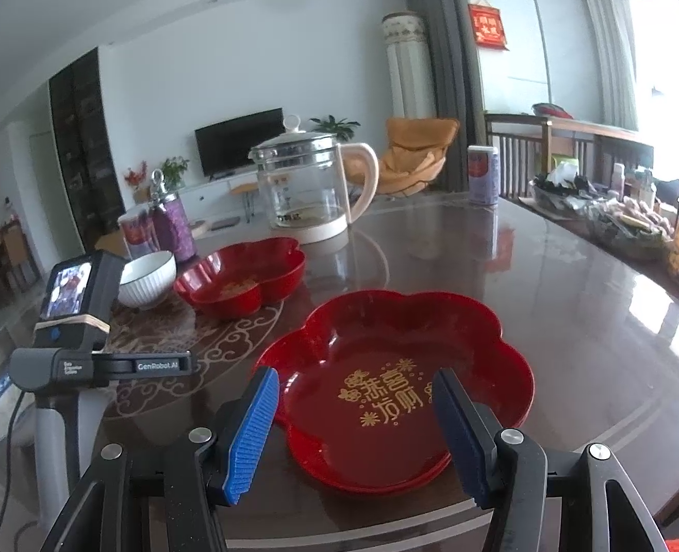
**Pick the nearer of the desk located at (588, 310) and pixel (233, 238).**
desk located at (588, 310)

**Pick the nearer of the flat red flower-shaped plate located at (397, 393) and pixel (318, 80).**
flat red flower-shaped plate located at (397, 393)

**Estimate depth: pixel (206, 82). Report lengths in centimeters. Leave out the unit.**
248.9

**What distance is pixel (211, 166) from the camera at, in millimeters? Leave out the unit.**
2815

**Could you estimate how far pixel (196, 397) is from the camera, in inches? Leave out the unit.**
9.9

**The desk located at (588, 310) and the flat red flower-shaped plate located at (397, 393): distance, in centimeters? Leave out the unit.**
23.8

